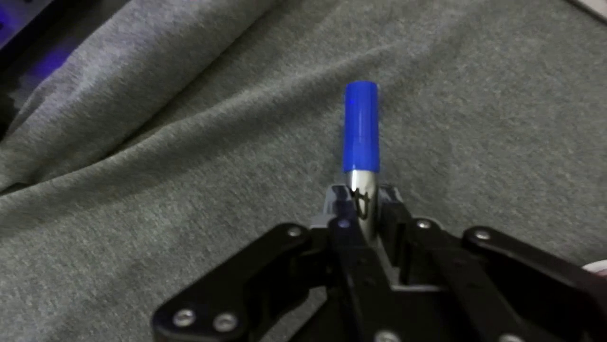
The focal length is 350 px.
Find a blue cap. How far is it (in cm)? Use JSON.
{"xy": [361, 137], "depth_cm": 17.0}
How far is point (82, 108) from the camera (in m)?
0.180
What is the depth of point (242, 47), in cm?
21.6
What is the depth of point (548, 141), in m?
0.200
